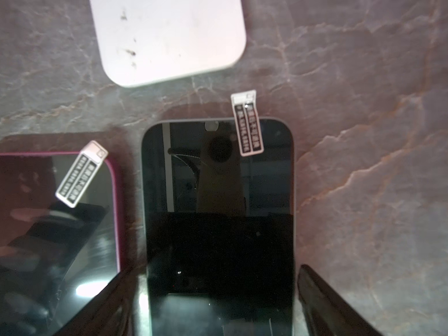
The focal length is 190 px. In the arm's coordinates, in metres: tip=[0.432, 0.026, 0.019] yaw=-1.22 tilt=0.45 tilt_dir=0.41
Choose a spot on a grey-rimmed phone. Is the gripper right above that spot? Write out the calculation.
Grey-rimmed phone: pixel (219, 209)
Where the gripper would land: (214, 279)
Gap right in the picture: about 0.002 m
Gap up in the picture: about 0.033 m
Picture right, in the arm's axes = (cos(yaw), sin(yaw)) = (cos(-1.22), sin(-1.22)) = (0.344, -0.939)
Picture up, in the arm's axes = (-sin(yaw), cos(yaw)) = (0.939, 0.344)
Move = gap right * picture right + gap up * picture up = 0.002 * (0.344, -0.939) + 0.033 * (0.939, 0.344) = (0.032, 0.009) m
Goal = tip + move = (0.432, 0.026) + (0.032, 0.009) = (0.464, 0.035) m
Length of the move = sqrt(0.032^2 + 0.009^2) = 0.033 m
Lined up (within 0.02 m)? 0.033 >= 0.02, so no
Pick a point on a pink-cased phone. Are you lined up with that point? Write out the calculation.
Pink-cased phone: pixel (42, 227)
Where the gripper would land: (214, 279)
Gap right in the picture: about -0.081 m
Gap up in the picture: about 0.025 m
Picture right, in the arm's axes = (cos(yaw), sin(yaw)) = (cos(-1.22), sin(-1.22)) = (0.344, -0.939)
Picture up, in the arm's axes = (-sin(yaw), cos(yaw)) = (0.939, 0.344)
Move = gap right * picture right + gap up * picture up = -0.081 * (0.344, -0.939) + 0.025 * (0.939, 0.344) = (-0.004, 0.085) m
Goal = tip + move = (0.432, 0.026) + (-0.004, 0.085) = (0.428, 0.111) m
Length of the move = sqrt((-0.004)^2 + 0.085^2) = 0.085 m
Lined up (within 0.02 m)? 0.085 >= 0.02, so no
